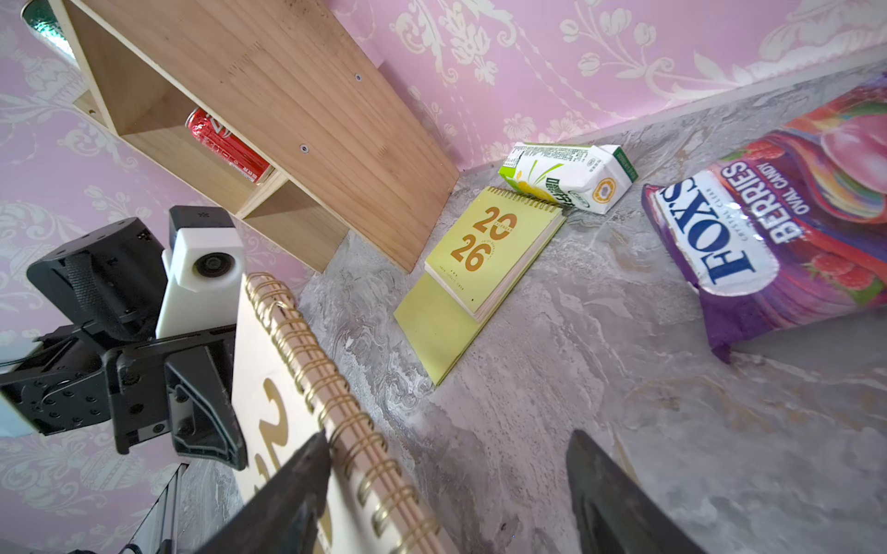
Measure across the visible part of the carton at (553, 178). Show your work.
Actual size ≈ 13.9 cm
Opposite edges: (502, 177), (635, 180)
Size in pixels = √((635 − 502)² + (180 − 177)²) = 133 px
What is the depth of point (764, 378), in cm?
16.6
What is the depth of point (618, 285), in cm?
24.8
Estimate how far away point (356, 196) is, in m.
0.422
